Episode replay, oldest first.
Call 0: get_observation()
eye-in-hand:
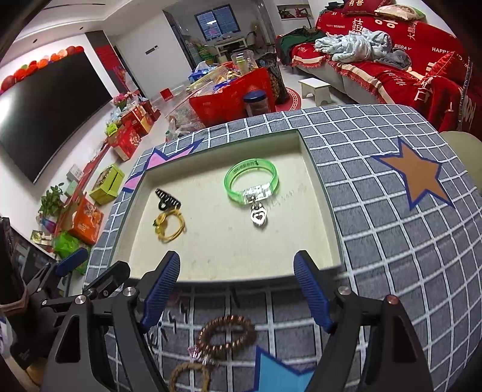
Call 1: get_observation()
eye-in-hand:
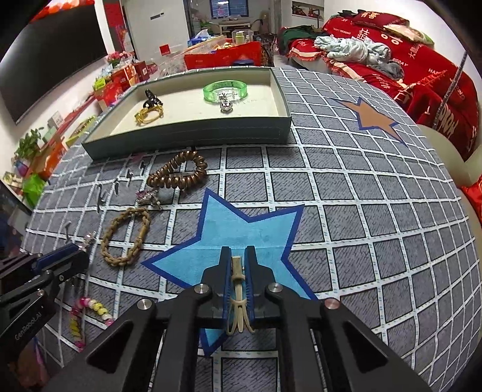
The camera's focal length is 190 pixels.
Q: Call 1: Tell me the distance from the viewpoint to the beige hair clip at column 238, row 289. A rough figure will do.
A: About 117 mm
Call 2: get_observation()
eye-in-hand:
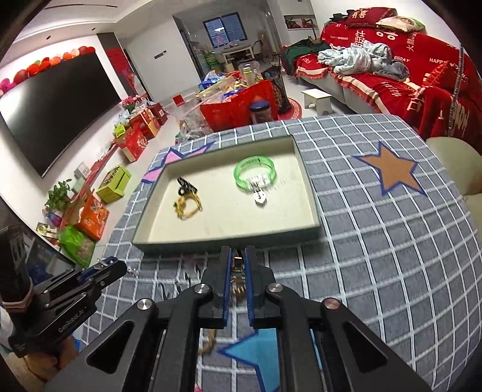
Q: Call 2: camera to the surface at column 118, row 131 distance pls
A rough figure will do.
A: About 2100 mm
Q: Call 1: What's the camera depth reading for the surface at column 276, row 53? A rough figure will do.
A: About 2434 mm
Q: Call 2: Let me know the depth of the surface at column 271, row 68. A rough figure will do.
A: About 745 mm
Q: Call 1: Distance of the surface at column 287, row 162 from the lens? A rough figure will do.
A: About 181 mm
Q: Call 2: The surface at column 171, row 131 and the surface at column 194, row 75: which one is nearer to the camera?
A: The surface at column 171, row 131
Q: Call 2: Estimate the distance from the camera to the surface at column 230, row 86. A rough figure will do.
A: About 919 mm
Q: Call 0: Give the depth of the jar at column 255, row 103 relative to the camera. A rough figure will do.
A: About 606 mm
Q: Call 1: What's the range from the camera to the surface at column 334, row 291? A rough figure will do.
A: About 111 mm
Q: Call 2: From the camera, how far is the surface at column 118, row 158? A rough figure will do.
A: About 1870 mm
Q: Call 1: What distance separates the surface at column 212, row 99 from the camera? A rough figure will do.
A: About 255 mm
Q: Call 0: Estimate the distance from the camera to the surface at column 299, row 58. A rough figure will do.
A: About 1510 mm
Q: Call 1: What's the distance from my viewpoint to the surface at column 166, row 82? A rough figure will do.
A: About 301 mm
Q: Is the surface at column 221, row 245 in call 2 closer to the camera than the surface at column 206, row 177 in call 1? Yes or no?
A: No
